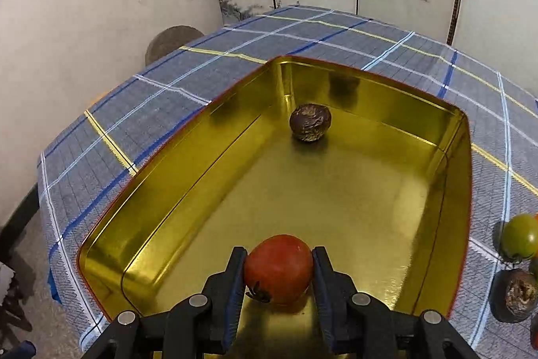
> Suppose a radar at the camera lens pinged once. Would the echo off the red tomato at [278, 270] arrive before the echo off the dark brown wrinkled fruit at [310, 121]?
Yes.
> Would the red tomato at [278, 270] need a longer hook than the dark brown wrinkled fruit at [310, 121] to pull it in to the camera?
No.
